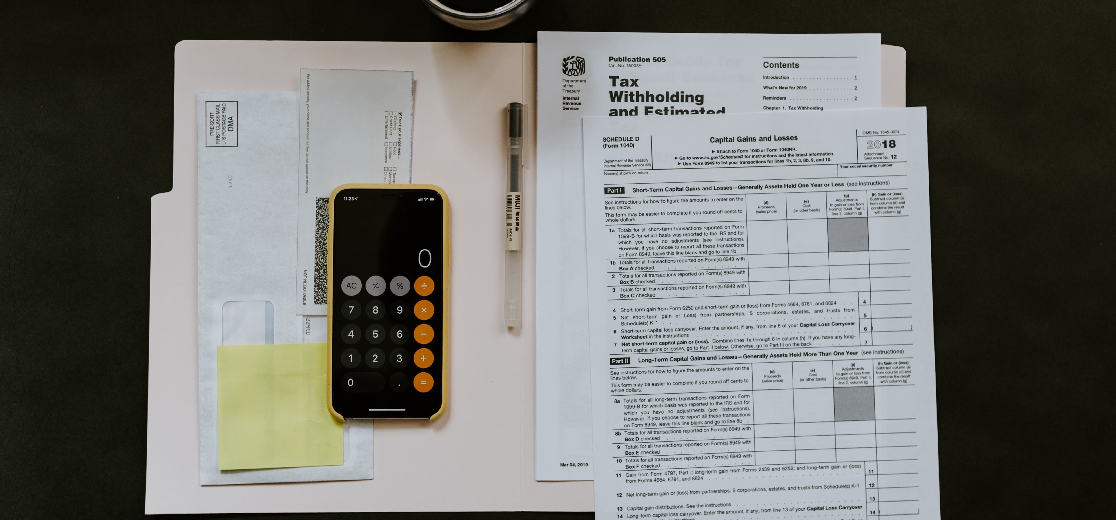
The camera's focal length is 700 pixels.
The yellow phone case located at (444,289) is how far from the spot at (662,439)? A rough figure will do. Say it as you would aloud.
one hundred sixty-five millimetres
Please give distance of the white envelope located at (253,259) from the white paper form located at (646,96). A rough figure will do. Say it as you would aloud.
two hundred sixty-six millimetres
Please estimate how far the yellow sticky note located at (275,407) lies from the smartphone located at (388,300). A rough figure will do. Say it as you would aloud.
ninety-seven millimetres
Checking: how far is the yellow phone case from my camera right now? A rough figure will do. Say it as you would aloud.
four hundred thirty-three millimetres
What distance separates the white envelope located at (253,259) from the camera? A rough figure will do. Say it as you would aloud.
four hundred thirty-seven millimetres
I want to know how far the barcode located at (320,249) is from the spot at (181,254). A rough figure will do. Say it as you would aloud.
eighty-eight millimetres
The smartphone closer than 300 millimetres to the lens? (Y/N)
N
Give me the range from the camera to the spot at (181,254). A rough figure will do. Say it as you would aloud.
four hundred thirty-nine millimetres
